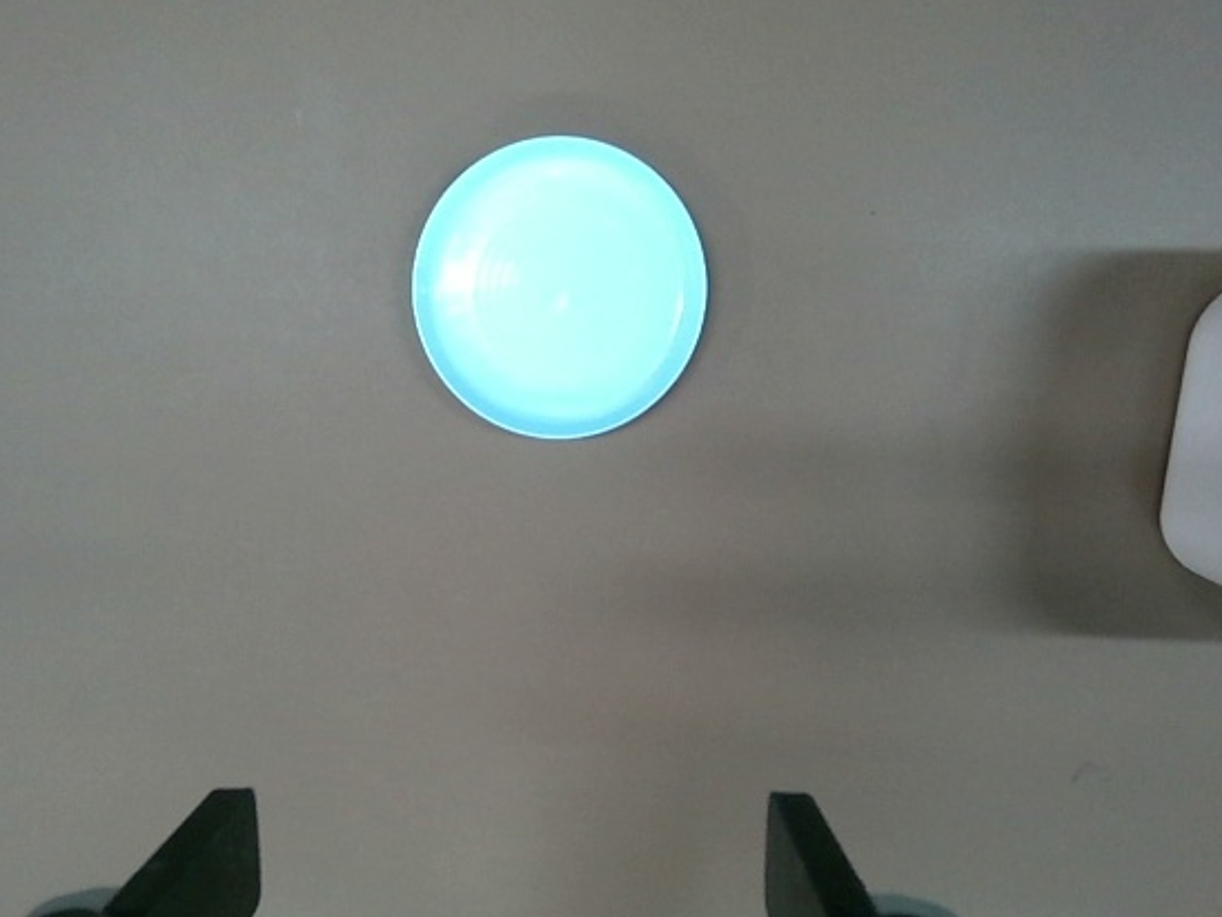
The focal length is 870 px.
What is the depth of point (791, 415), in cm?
57.2
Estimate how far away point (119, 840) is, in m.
0.646
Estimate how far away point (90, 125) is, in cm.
54.8
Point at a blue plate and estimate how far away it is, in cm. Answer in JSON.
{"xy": [562, 270], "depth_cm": 55.2}
